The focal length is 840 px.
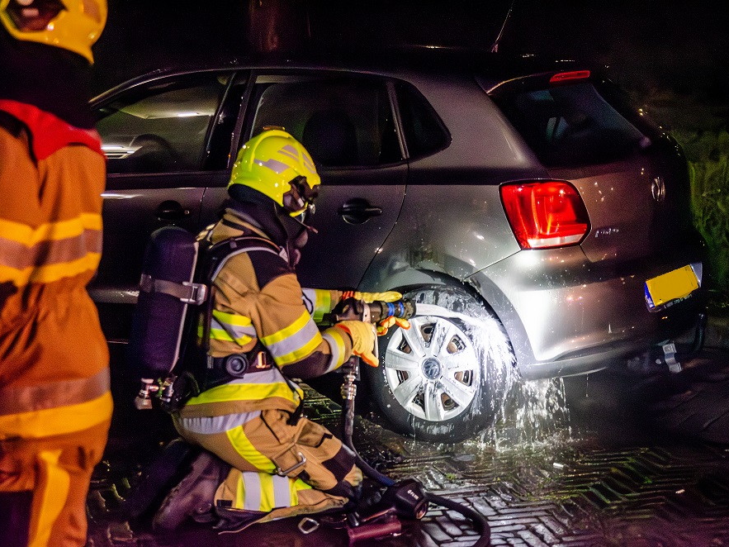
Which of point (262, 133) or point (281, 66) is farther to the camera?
point (281, 66)

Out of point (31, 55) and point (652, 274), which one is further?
point (652, 274)

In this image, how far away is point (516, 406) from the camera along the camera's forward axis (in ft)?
15.9

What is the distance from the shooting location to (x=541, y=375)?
4051 mm

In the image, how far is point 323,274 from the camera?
4.37 m

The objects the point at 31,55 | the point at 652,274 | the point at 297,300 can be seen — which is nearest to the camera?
the point at 31,55

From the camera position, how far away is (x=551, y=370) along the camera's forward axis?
4.03m

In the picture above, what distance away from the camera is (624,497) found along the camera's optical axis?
3763 mm

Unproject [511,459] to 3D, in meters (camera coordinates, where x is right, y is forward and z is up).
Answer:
(0.75, 4.27, -0.95)

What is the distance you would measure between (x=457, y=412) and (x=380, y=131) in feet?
4.96

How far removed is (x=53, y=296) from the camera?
2150 millimetres

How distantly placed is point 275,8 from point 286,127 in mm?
4970

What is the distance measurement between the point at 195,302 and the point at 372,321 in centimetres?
83

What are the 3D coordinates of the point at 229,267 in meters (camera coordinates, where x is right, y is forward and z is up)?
(-0.52, 3.26, 0.02)

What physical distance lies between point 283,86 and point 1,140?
8.83 ft

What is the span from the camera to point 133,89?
188 inches

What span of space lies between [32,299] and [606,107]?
10.4 feet

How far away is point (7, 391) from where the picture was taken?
209 centimetres

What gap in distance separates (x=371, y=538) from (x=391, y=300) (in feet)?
3.47

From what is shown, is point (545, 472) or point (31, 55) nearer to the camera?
point (31, 55)

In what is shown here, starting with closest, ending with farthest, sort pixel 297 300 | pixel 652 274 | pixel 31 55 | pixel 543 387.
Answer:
1. pixel 31 55
2. pixel 297 300
3. pixel 652 274
4. pixel 543 387

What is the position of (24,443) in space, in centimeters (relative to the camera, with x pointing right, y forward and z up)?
(-86, 213, -43)

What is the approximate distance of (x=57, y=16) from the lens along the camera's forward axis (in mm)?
2166
